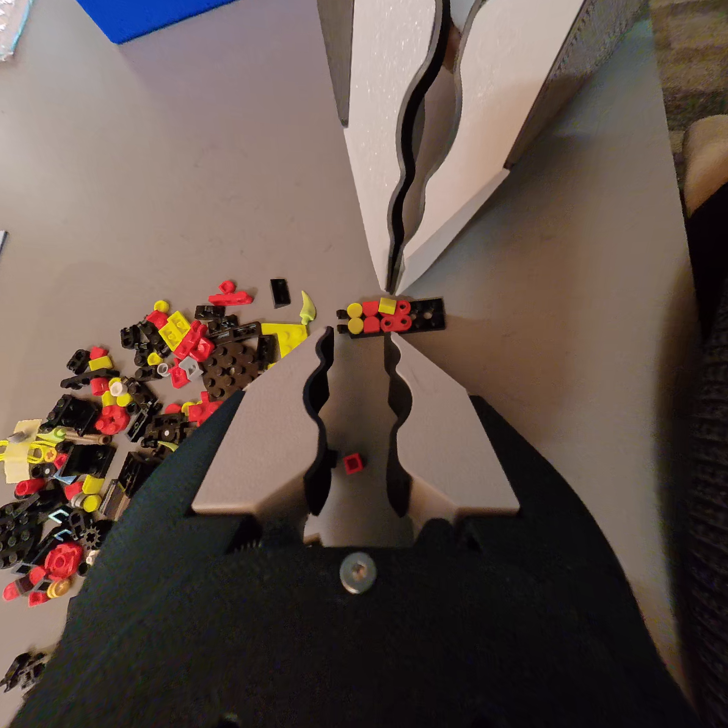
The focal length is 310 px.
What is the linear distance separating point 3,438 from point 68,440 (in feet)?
0.153

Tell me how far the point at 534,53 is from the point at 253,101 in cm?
19.9

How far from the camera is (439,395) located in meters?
0.094

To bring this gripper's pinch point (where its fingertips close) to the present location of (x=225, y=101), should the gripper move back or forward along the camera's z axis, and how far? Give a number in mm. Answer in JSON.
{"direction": "forward", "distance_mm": 59}

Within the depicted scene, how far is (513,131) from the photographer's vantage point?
0.093 meters

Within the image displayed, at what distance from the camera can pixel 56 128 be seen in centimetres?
22.9

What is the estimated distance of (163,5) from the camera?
0.736 feet

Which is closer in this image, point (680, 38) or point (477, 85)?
point (477, 85)

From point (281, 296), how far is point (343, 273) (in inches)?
1.46

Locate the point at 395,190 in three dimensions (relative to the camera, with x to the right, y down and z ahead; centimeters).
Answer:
(1.2, -6.5, 11.4)

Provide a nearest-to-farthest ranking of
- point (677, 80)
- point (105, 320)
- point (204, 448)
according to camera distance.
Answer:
point (204, 448)
point (105, 320)
point (677, 80)

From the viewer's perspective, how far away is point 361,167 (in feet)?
0.377

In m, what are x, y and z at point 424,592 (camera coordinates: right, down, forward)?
(0.009, 0.036, 0.048)

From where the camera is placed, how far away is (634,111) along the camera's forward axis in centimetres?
16.6

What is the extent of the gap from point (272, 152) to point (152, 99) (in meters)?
0.114

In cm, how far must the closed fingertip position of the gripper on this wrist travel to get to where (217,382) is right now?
8.3

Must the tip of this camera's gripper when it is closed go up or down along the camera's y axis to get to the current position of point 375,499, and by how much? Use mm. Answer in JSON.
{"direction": "down", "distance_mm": 77}

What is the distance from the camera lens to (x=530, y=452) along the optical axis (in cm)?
7.6

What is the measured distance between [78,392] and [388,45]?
22.3 centimetres

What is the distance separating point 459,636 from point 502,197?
189mm

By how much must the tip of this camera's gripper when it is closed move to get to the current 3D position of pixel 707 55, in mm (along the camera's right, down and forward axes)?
(1049, -928, 780)

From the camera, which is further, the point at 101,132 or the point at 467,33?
the point at 101,132

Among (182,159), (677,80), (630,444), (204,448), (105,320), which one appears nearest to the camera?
(204,448)

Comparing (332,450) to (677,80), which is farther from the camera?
(677,80)

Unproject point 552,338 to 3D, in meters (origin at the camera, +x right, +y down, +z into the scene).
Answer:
(0.091, -0.012, 0.147)

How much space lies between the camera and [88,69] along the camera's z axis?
0.786 ft

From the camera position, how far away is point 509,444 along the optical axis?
3.07 inches
